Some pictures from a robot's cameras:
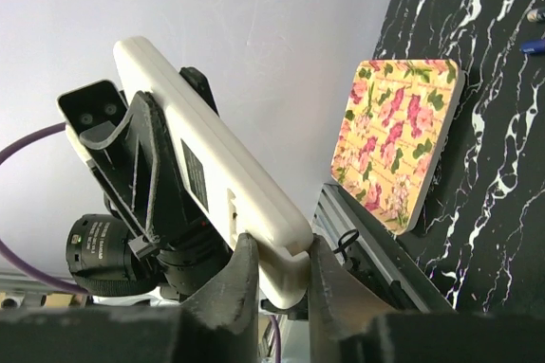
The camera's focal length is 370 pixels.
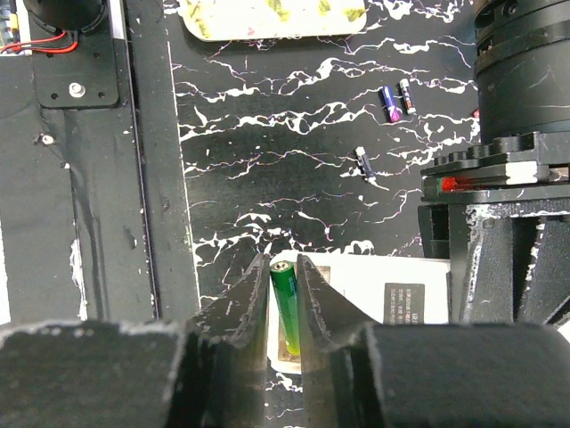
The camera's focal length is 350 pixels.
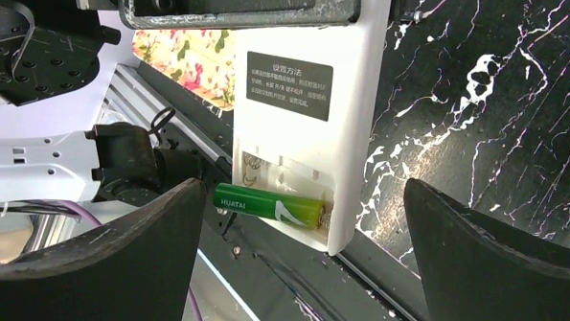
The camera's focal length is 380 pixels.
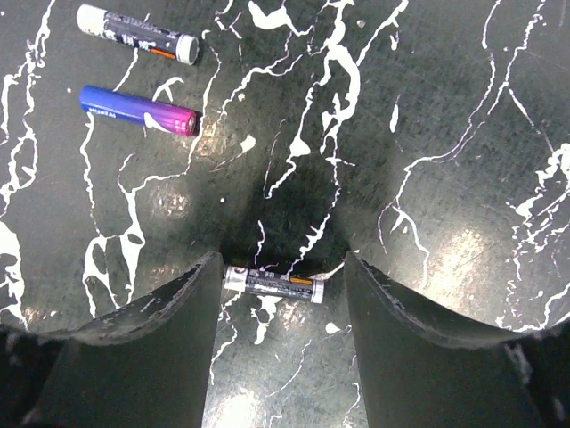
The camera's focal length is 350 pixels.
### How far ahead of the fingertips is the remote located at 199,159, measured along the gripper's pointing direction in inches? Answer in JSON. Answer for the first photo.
{"answer_in": 0.9}

